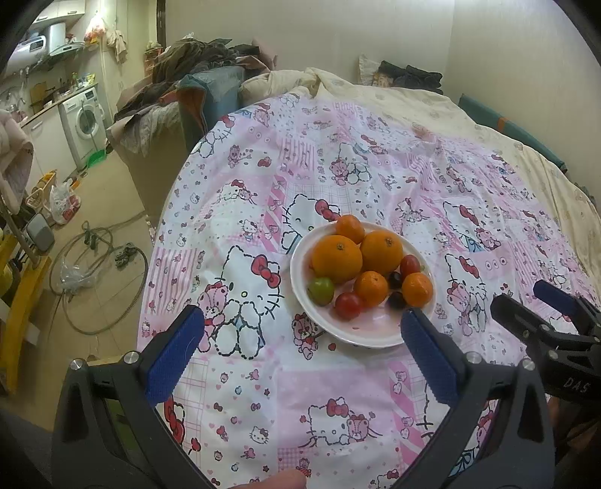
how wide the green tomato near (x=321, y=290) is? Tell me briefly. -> The estimated width of the green tomato near (x=321, y=290) is 3.2 cm.
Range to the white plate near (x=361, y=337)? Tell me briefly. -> The white plate near (x=361, y=337) lies at roughly 23.1 cm from the camera.
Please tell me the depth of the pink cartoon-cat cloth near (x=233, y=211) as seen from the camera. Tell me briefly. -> In this image, the depth of the pink cartoon-cat cloth near (x=233, y=211) is roughly 32.8 cm.
